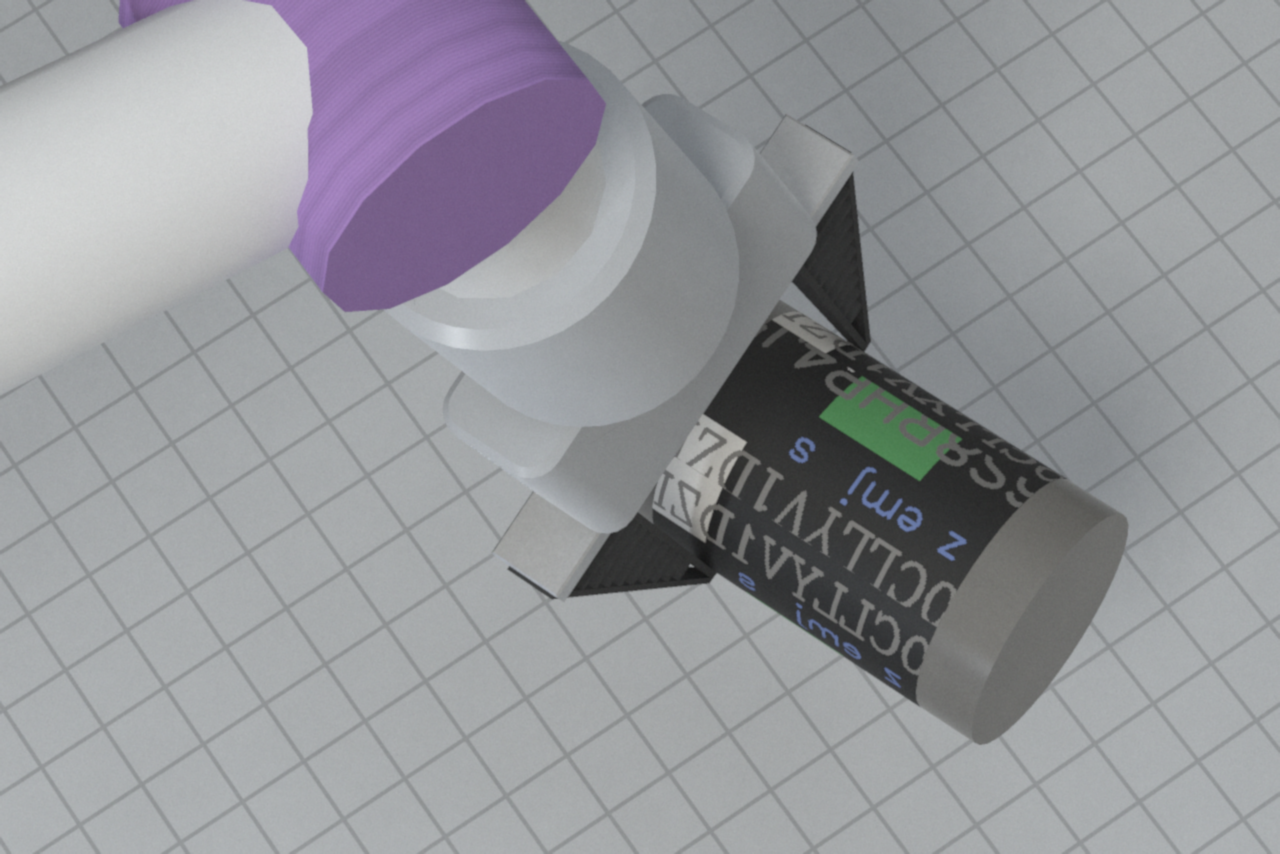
How much distance separates the camera from the bottle at <890, 526>?
approximately 85.7 cm
Compare the depth of point <893, 408> and point <1089, 124>; which is closer to the camera?
point <893, 408>
What is the distance between the camera and point <705, 769>?
approximately 106.0 cm
distance from camera to point <947, 563>?
approximately 85.1 cm
Estimate how far from the lens point <111, 19> is.
approximately 114.7 cm
Find the real distance, not the image one, between the bottle at <890, 526> and point <107, 389>.
approximately 32.3 cm
